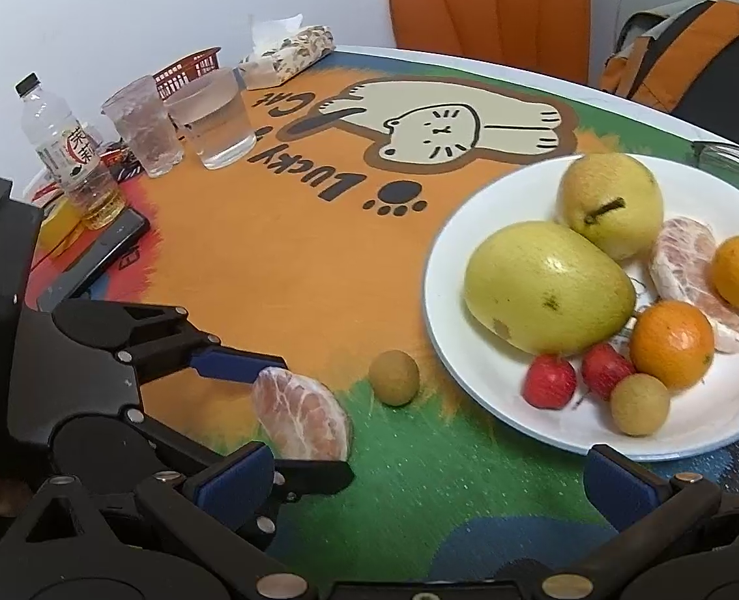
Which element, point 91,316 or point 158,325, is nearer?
point 91,316

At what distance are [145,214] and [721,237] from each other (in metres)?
0.561

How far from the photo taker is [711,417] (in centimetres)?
16.3

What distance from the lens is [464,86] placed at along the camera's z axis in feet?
1.631

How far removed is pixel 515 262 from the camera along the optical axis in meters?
0.204

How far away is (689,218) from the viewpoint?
0.240m

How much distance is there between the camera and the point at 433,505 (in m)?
0.205

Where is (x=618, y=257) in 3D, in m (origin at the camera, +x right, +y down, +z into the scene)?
(0.127, -0.023, 0.226)

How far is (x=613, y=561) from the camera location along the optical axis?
0.180 feet

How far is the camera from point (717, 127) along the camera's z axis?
0.452 metres

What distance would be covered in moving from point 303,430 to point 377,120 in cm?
36.3

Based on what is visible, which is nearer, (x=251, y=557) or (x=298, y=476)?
(x=251, y=557)

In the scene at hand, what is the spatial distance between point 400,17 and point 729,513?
1.204m

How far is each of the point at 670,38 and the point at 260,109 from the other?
0.584 meters

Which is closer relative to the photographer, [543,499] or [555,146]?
[543,499]

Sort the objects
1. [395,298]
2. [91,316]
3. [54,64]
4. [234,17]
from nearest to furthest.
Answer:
1. [91,316]
2. [395,298]
3. [54,64]
4. [234,17]

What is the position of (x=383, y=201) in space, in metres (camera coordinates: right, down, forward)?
(0.010, -0.078, 0.380)

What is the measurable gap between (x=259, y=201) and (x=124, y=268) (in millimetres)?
160

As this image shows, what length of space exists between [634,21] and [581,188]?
615 millimetres

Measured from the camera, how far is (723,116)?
44.6 cm

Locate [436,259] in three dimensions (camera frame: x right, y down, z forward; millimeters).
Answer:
(35, -22, 256)

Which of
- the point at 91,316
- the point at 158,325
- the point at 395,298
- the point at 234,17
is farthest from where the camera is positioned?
the point at 234,17

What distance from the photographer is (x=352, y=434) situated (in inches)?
9.45
